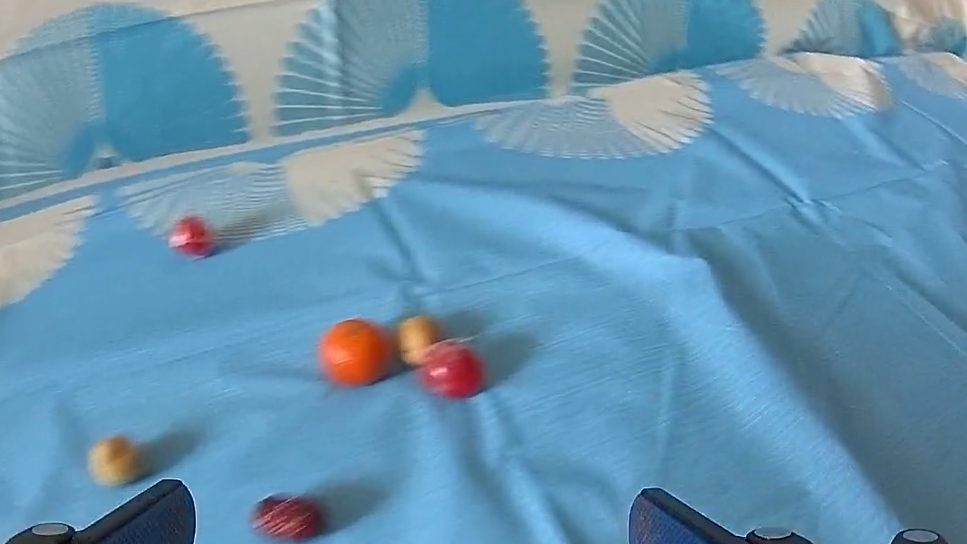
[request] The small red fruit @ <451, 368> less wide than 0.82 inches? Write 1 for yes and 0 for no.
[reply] 0
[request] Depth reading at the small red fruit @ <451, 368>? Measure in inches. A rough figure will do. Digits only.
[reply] 14
